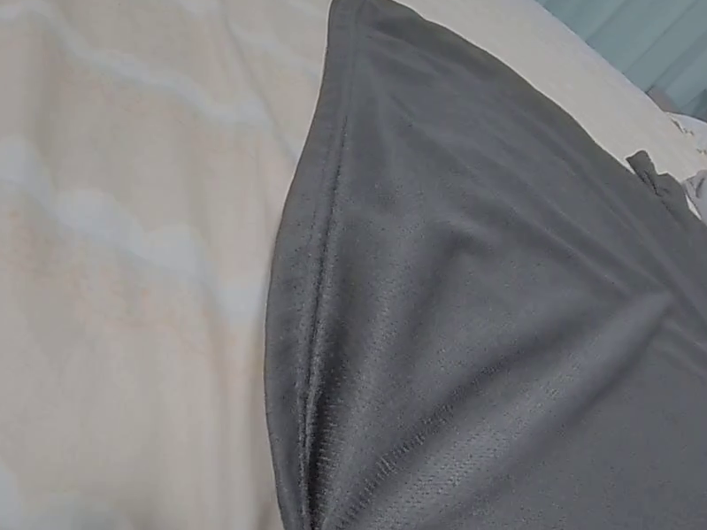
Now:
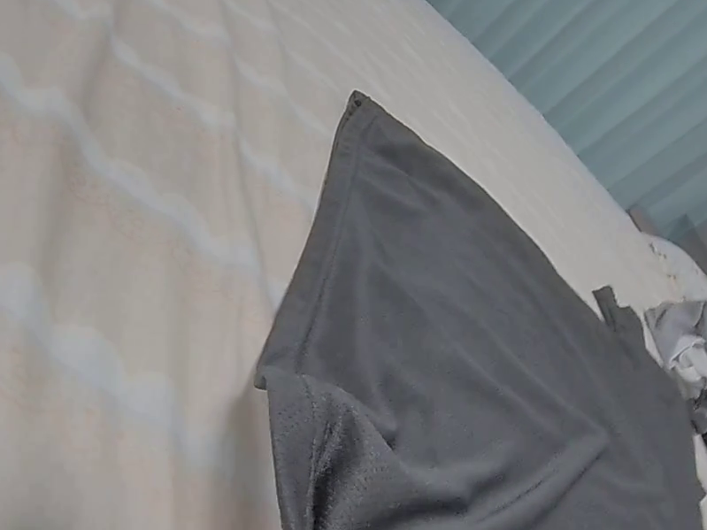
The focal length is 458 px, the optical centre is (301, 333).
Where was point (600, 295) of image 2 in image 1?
[635, 161]
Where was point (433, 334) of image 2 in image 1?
[471, 183]
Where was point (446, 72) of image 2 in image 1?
out of view
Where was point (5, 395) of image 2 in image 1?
[10, 264]
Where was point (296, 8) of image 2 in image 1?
out of view
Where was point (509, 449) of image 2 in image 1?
[576, 294]
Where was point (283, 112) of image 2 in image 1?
out of view
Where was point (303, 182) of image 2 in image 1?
[303, 55]
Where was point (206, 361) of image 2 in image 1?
[230, 213]
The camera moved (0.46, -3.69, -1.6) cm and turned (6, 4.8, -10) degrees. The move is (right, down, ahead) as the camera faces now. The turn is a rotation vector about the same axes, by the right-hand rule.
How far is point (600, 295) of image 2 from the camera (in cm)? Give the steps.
Same point in image 1: (635, 161)
Lens distortion: too large to triangulate
Depth by eye ≈ 49.2 cm
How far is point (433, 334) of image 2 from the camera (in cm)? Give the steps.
Same point in image 1: (471, 183)
Lens distortion: too large to triangulate
Depth by eye ≈ 23.8 cm
